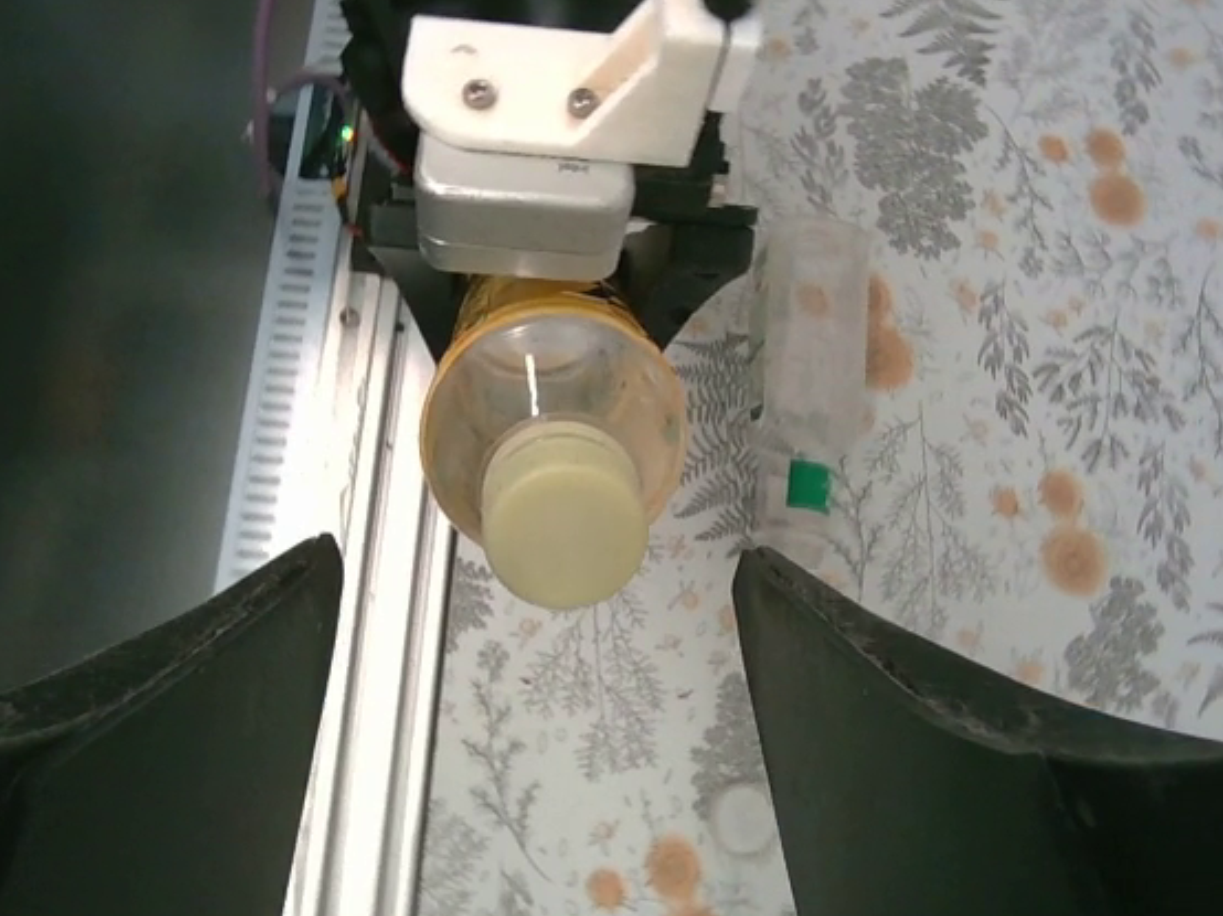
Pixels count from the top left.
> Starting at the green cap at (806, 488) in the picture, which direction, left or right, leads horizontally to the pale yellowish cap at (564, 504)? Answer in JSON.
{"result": "left"}
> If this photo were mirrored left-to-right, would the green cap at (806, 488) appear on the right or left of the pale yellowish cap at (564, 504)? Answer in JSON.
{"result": "left"}
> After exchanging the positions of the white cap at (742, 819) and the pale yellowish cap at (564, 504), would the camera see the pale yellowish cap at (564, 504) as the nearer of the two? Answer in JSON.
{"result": "no"}
